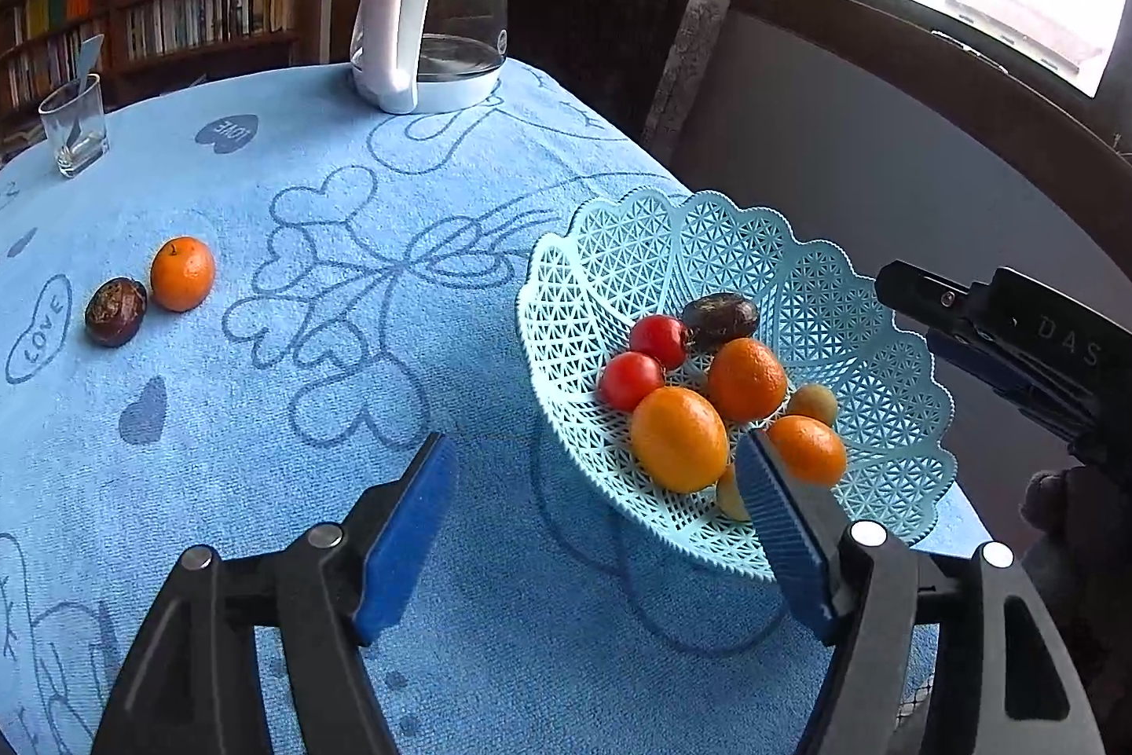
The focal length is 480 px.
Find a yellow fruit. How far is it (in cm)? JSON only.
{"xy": [677, 429], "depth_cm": 17.7}
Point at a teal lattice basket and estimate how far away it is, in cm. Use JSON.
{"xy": [642, 255], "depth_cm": 26.1}
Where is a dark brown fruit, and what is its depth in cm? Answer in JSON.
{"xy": [716, 319], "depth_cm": 23.2}
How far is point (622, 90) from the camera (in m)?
1.102
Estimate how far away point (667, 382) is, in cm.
22.7
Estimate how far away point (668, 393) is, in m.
0.187
